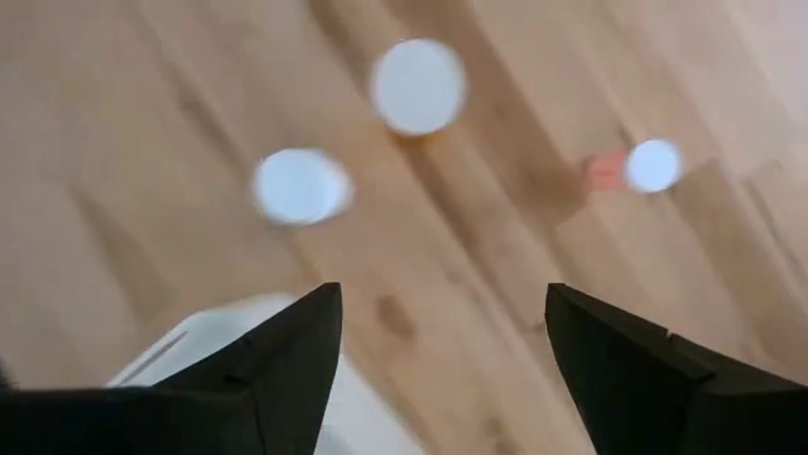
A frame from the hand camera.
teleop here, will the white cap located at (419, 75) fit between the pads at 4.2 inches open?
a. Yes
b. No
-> a. Yes
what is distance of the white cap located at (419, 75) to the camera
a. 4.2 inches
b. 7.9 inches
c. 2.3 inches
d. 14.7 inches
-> b. 7.9 inches
